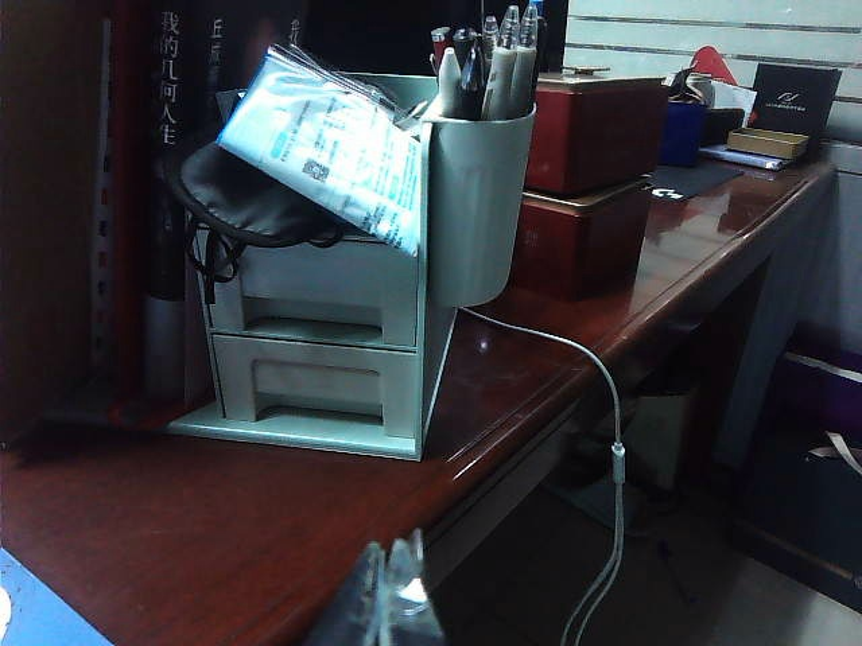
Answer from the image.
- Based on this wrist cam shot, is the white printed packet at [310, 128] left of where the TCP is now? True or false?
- true
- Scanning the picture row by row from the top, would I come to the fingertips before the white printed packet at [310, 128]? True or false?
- false
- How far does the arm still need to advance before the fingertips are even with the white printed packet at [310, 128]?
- 0.228 metres
